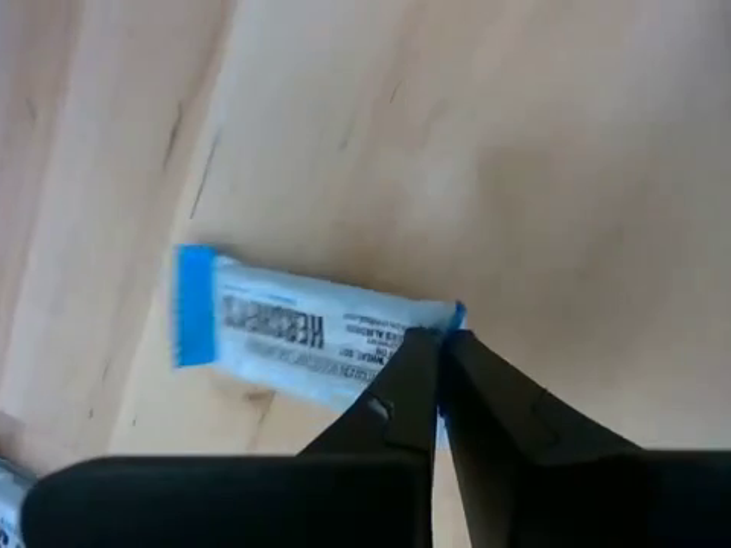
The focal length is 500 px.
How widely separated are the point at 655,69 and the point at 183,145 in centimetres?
12.0

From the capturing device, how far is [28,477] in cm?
17.4

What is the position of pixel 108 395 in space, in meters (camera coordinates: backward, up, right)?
(-0.160, -0.038, -0.079)

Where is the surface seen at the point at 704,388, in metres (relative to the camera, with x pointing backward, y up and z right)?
(-0.113, -0.028, 0.081)

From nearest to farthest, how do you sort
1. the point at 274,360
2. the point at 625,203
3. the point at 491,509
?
the point at 491,509 < the point at 625,203 < the point at 274,360

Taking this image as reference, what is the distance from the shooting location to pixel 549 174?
11.5 cm

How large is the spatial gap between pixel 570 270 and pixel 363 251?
0.052 meters

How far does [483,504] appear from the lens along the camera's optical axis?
75mm

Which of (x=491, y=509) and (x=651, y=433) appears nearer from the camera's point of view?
(x=491, y=509)

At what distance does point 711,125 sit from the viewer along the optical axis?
104mm

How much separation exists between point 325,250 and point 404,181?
0.028 meters

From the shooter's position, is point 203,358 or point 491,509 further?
point 203,358

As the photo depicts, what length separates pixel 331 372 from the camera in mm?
124

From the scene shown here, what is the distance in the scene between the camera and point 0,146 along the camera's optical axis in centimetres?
15.6

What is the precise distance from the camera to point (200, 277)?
5.47 inches

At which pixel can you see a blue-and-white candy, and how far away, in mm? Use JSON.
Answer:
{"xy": [299, 323], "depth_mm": 127}

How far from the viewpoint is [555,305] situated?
0.119 metres
